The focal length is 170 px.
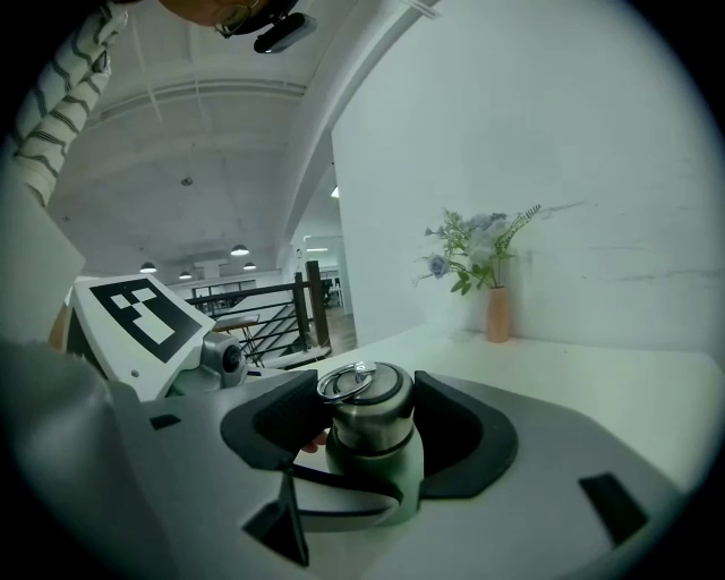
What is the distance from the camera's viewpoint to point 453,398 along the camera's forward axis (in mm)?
65

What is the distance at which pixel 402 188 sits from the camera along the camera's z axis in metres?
0.587

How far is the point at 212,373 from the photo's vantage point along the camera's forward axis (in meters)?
0.070

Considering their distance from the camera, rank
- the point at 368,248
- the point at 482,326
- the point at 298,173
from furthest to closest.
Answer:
the point at 298,173 → the point at 368,248 → the point at 482,326

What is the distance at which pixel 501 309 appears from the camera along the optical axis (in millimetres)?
332

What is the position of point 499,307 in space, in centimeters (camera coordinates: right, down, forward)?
(31.5, 4.6, 33.4)

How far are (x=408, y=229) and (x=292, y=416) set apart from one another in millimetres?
634

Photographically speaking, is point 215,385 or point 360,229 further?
point 360,229

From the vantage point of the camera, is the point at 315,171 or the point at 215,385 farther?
the point at 315,171

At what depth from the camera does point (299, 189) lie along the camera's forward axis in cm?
193.1

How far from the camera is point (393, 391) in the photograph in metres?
0.090

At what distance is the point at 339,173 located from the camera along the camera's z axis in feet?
3.397

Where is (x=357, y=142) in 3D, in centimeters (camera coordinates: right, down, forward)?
(-3.2, -82.1, 79.1)

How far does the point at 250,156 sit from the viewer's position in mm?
2489

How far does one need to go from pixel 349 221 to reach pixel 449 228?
75.8 cm

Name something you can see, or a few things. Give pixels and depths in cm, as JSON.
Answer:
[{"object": "lid", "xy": [365, 397], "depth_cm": 8.7}]

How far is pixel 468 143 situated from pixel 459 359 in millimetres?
553

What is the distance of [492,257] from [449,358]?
0.224 m
